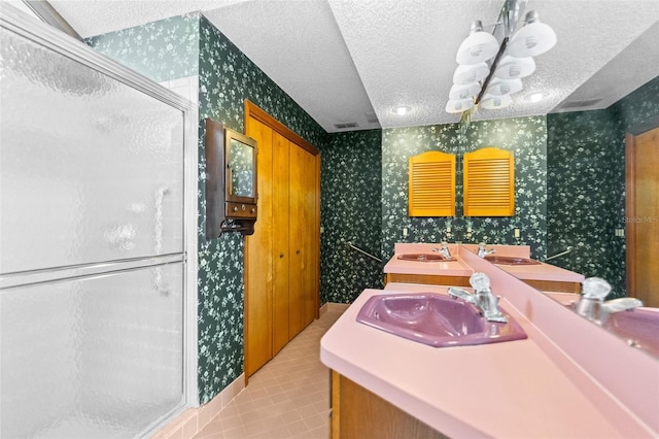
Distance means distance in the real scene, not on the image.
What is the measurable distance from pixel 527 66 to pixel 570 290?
0.89m

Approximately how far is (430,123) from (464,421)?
238cm

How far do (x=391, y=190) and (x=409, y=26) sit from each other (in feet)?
4.96

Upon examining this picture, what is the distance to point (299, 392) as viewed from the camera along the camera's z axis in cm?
212

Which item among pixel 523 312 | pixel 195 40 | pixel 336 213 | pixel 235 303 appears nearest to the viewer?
pixel 523 312

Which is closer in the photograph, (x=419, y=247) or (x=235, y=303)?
(x=235, y=303)

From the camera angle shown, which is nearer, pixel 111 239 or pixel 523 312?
pixel 523 312

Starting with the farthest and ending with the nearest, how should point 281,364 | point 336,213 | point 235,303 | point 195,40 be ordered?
point 336,213
point 281,364
point 235,303
point 195,40

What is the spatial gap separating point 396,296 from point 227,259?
122cm

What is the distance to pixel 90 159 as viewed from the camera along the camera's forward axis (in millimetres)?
1259

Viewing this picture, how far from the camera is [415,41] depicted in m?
1.64

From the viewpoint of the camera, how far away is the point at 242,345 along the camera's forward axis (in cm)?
215

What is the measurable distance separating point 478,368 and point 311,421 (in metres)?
1.49

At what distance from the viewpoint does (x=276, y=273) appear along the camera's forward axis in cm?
270

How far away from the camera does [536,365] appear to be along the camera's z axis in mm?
753

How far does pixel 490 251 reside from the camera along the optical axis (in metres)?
1.73

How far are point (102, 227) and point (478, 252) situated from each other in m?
2.16

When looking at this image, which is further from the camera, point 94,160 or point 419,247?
point 419,247

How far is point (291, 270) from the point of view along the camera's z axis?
9.95ft

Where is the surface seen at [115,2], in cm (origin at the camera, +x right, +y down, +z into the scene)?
(-126, -128, 165)

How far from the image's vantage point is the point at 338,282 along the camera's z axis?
13.4ft

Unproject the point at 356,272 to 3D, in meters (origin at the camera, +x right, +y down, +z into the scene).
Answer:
(0.39, 0.75, 3.99)

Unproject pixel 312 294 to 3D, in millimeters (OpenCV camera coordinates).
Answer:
(-217, 955, 3590)
